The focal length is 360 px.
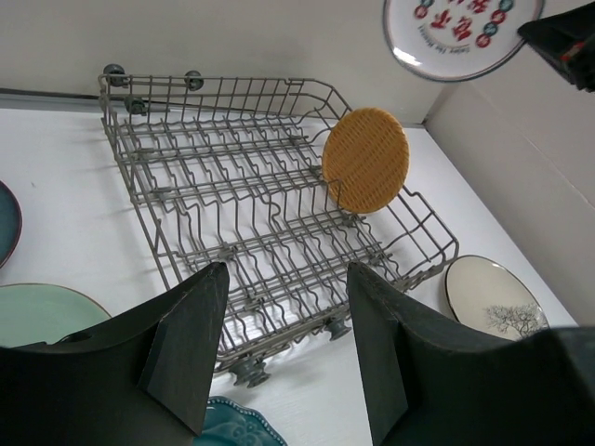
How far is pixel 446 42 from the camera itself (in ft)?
1.467

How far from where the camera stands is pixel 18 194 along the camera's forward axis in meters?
0.456

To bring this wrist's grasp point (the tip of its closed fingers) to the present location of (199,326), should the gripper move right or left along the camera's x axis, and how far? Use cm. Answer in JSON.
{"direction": "left", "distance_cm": 2.4}

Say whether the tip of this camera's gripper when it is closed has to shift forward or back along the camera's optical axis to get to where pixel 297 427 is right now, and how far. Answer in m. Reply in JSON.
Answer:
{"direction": "forward", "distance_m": 0.266}

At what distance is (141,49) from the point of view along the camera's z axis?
0.576 metres

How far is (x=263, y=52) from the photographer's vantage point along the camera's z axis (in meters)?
0.663

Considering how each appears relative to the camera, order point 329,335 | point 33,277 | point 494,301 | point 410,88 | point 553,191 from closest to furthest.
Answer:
point 33,277 < point 329,335 < point 494,301 < point 553,191 < point 410,88

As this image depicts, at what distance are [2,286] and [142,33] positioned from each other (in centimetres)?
41.1

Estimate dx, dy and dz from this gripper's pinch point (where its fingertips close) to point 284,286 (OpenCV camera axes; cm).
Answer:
(-1.7, 6.7, 36.7)

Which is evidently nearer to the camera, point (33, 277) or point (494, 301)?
point (33, 277)

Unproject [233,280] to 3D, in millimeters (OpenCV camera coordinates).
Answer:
(-90, 71, 495)

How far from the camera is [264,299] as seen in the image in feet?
1.621

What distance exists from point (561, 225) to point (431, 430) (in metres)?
0.873

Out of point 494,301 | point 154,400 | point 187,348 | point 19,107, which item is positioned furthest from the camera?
point 494,301

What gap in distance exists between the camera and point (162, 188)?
1.762ft

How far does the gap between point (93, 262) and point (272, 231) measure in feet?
0.818

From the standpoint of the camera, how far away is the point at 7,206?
0.416 metres

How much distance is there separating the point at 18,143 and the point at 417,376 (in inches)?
24.38

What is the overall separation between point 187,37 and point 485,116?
700 millimetres

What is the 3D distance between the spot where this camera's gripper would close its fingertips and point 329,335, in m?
0.379

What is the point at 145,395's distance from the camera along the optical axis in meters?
0.072

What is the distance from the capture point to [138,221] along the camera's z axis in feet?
1.638

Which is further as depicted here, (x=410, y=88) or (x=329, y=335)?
(x=410, y=88)

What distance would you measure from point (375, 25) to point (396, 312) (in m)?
0.760

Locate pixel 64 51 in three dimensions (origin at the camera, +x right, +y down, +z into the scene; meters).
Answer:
(-0.351, -0.264, 0.536)

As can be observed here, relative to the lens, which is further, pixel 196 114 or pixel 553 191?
pixel 553 191

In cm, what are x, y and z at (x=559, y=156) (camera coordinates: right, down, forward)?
(53.8, -14.9, 74.7)
